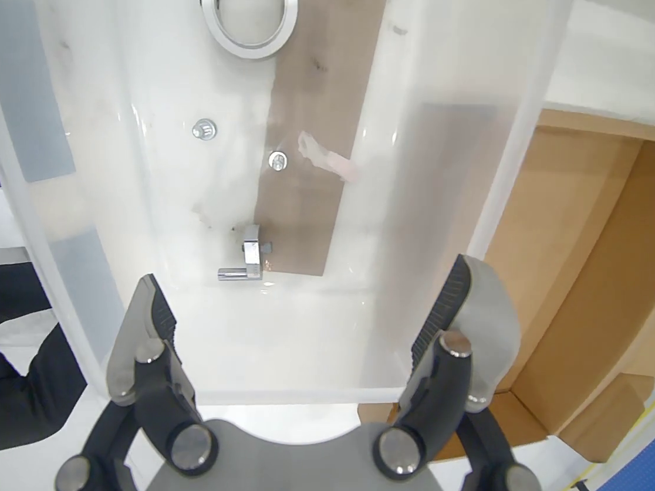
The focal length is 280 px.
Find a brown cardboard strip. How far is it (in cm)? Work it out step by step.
Position in the image: (323, 68)
Edge pixels: (270, 108), (358, 119)
Span in the image = sqrt((358 - 270)**2 + (119 - 108)**2) = 89 px
True span ~ 5.8 cm
Depth = focal length * true span / span in the image = 280 * 5.8 / 89 = 18.2 cm
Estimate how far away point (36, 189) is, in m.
0.105
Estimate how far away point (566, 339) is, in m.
0.276
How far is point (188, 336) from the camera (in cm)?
26.5
